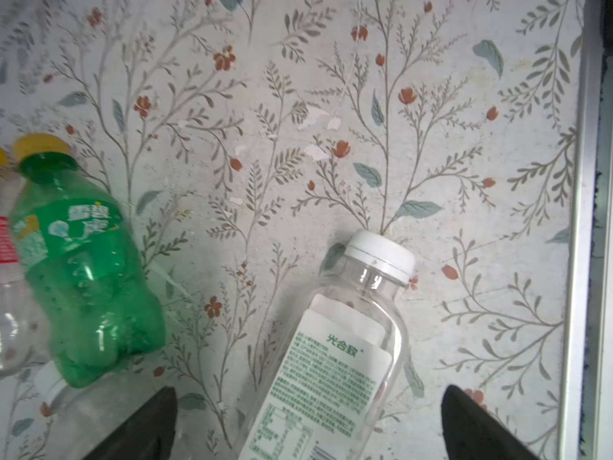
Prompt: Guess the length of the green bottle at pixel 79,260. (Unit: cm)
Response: 15.4

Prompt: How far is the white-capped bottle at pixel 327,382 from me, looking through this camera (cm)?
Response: 15.3

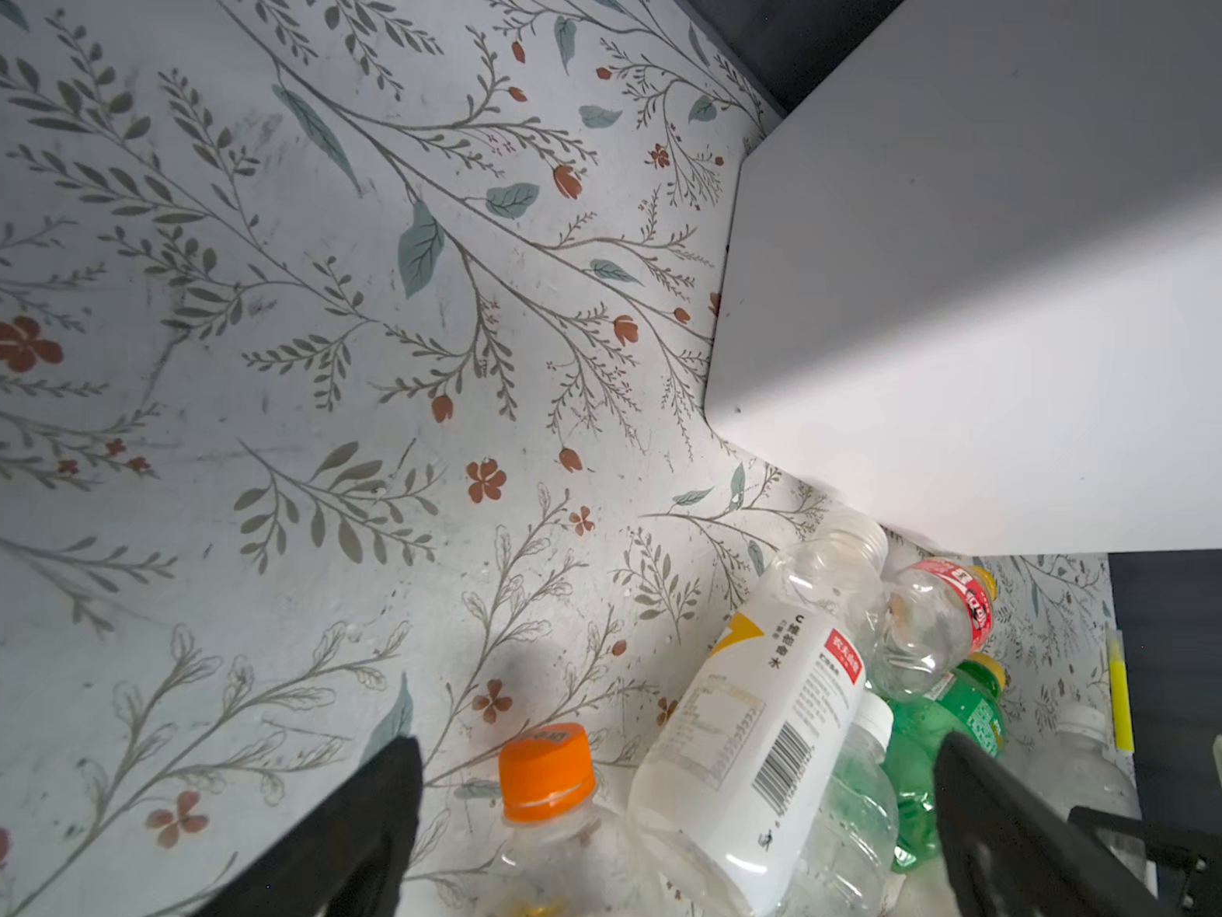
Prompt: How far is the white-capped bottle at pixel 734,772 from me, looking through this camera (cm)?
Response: 18.8

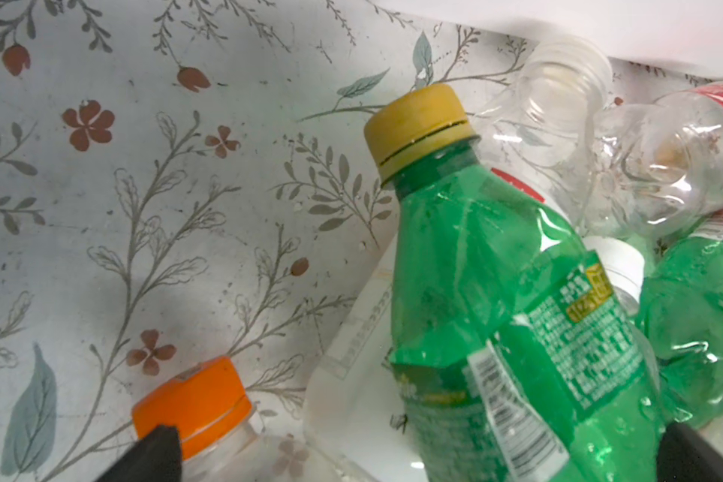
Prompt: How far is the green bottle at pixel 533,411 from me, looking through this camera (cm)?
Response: 12.4

